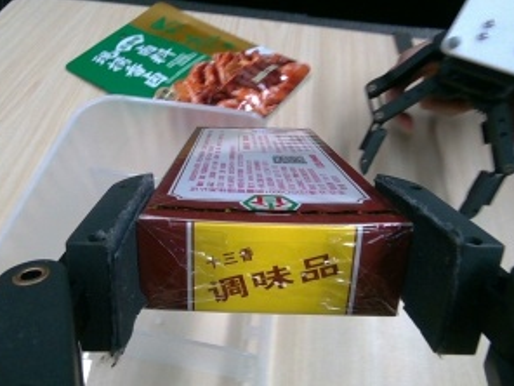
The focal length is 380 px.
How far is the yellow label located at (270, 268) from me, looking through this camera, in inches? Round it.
3 inches

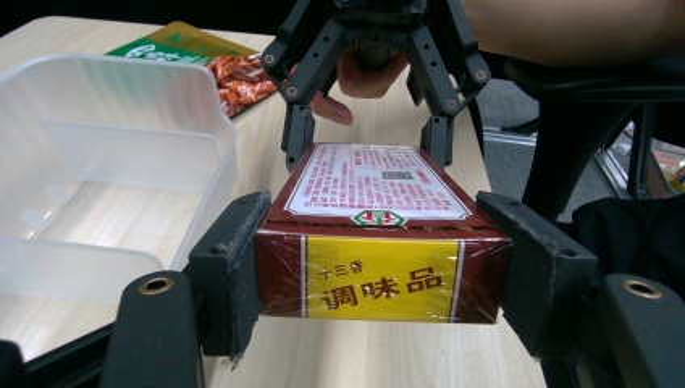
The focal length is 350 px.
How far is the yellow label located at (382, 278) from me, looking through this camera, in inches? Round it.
3 inches

